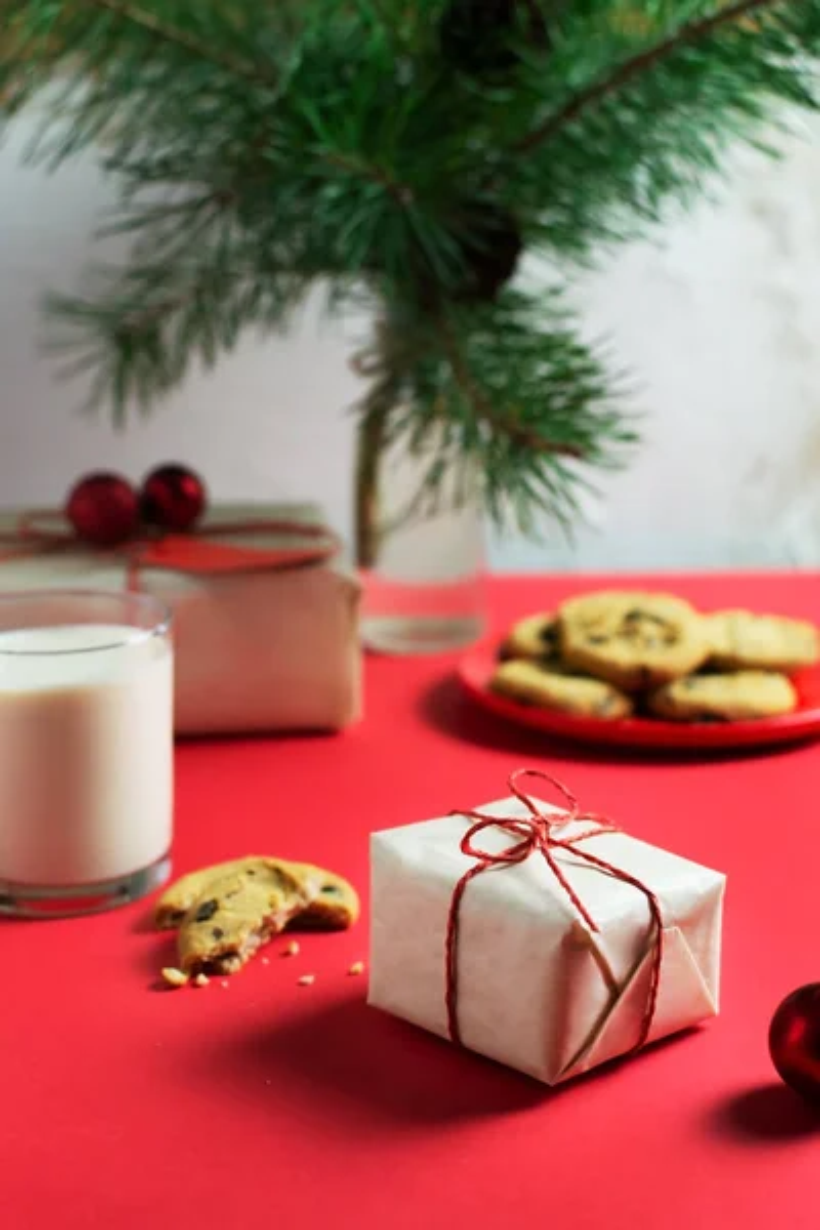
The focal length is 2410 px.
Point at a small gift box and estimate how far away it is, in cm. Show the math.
Pixel: (542, 935)
Edges: (374, 907), (718, 964)
Size in the image = √((718 − 374)² + (964 − 907)²) = 349 px
Physical size ≈ 10.6 cm
Depth = focal length × physical size / size in the image = 2410 × 10.6 / 349 = 73.2 cm
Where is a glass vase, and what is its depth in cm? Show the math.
Pixel: (419, 552)
Edges: (400, 445), (433, 652)
Size in the image = √((433 − 400)² + (652 − 445)²) = 210 px
Physical size ≈ 10.1 cm
Depth = focal length × physical size / size in the image = 2410 × 10.1 / 210 = 115.9 cm
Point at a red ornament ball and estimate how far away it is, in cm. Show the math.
Pixel: (103, 509)
Edges: (89, 474), (117, 544)
Size in the image = √((117 − 89)² + (544 − 474)²) = 75 px
Physical size ≈ 3.3 cm
Depth = focal length × physical size / size in the image = 2410 × 3.3 / 75 = 106.0 cm
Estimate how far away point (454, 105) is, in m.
1.00
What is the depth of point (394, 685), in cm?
110.8
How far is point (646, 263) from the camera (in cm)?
132.7
